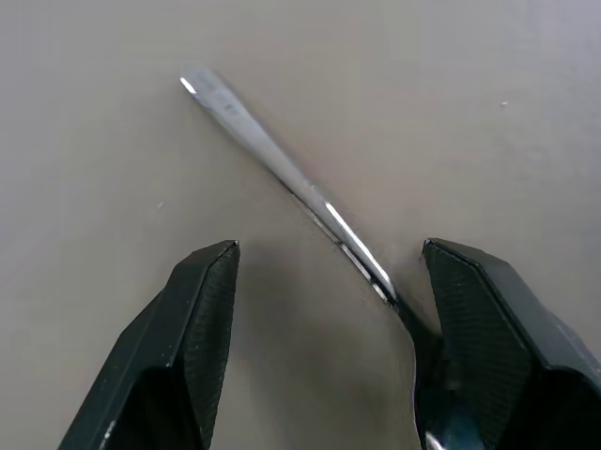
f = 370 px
Query: Report the depth value at pixel 296,277. Report lengths in centimetres.
Result: 10.3 cm
Query: Pixel 172,282 and pixel 307,336: how much farther off is the second one in centimetres?
Result: 2.6 cm
Query: Estimate depth: the spoon at 283,174. Report lengths in centimetres.
Result: 10.8 cm
Query: Could you check if pixel 144,357 is closer to the camera than 10 cm? Write 1 for yes and 0 for no.
Result: 1
Query: I want to know how far pixel 381,332 is from the camera. Report lengths in centimetres.
Result: 9.9 cm
